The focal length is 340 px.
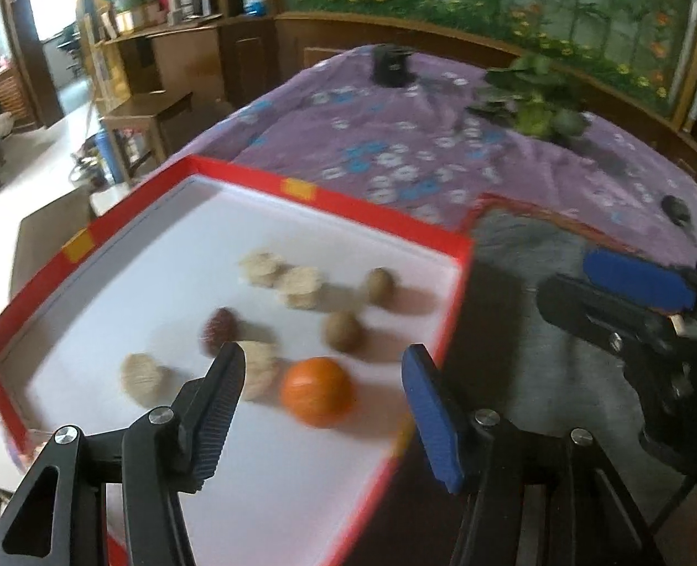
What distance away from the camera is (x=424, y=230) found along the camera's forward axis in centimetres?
23.1

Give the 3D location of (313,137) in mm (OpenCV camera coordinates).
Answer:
(-37, -163, 356)

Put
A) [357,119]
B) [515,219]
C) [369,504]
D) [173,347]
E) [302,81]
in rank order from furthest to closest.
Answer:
[302,81]
[357,119]
[515,219]
[173,347]
[369,504]

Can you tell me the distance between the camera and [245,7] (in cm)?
106.8

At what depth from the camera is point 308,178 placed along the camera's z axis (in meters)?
0.308

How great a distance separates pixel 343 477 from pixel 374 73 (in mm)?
541

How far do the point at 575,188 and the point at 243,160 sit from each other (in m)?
0.384

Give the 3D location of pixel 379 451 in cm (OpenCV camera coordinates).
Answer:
(1.7, 8.5, 15.6)

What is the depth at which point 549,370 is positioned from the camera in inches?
7.55

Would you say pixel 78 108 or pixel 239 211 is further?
pixel 78 108

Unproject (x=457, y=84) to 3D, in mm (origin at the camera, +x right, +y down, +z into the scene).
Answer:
(198, -343, 505)

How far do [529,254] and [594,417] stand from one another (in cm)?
14.2

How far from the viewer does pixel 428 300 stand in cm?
21.8

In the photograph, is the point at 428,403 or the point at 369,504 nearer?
the point at 428,403

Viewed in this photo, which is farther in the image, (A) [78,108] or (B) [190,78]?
(A) [78,108]

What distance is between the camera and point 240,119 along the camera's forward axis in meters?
0.361

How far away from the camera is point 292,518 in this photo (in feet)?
0.430

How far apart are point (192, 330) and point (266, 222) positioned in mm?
106

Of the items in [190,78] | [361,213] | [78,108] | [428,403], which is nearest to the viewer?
[428,403]

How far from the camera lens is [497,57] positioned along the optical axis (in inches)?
39.07

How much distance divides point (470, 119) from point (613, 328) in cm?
42.0

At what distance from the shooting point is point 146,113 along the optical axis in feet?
3.437

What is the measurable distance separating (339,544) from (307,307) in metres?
0.134
